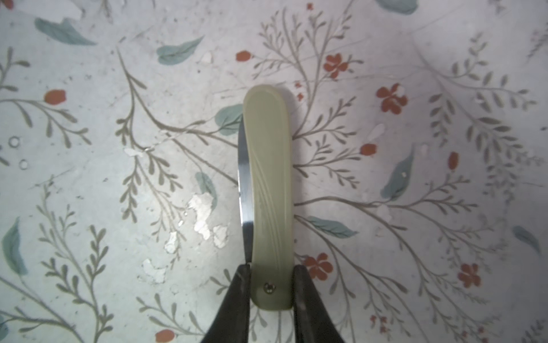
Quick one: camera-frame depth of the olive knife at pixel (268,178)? 9.2 centimetres.
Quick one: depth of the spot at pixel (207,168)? 10.7 centimetres.
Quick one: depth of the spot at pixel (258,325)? 11.0 centimetres.
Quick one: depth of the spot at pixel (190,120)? 10.6 centimetres.
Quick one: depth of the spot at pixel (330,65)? 10.7 centimetres.
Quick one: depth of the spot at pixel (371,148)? 10.9 centimetres.
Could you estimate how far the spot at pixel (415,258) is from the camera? The spot at pixel (415,258) sits about 11.2 centimetres away.
